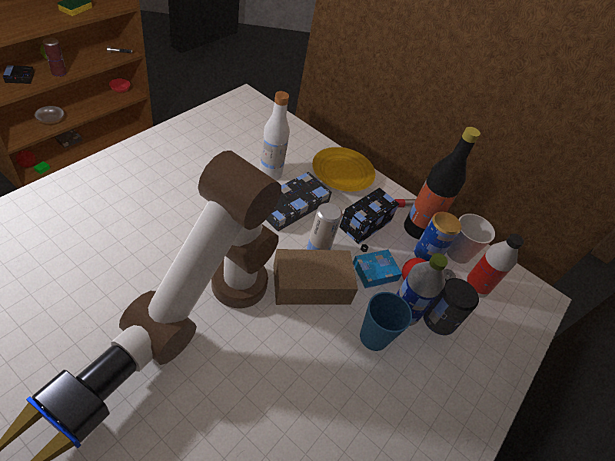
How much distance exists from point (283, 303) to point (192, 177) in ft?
1.339

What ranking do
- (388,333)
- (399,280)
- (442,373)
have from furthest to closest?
(399,280) > (442,373) > (388,333)

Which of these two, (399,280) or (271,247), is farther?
(399,280)

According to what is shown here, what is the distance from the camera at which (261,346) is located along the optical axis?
842 millimetres

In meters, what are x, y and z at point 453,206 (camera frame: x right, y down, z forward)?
(0.493, -0.081, 1.503)

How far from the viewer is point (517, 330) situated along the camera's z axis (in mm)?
966

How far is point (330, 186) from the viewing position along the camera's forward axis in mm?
1127

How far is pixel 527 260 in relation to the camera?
1.429m

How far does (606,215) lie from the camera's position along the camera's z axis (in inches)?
47.21

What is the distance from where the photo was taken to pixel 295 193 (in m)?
1.064

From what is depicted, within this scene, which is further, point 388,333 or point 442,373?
point 442,373

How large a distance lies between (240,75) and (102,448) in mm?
2355

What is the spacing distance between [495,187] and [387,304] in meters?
0.712

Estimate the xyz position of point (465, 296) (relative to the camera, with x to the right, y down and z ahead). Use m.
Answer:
(0.305, 0.127, 0.862)

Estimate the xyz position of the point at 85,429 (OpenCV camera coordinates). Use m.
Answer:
(-0.311, 0.279, 0.627)

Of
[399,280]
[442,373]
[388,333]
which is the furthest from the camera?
[399,280]

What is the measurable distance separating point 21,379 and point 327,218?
1.967 feet

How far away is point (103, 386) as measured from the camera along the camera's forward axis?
662 millimetres

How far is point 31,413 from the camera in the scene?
0.632 m

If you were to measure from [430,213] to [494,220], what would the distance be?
52.0cm

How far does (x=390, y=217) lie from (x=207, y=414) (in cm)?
60.0

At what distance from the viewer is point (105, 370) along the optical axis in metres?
0.670

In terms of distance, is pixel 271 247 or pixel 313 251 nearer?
pixel 271 247
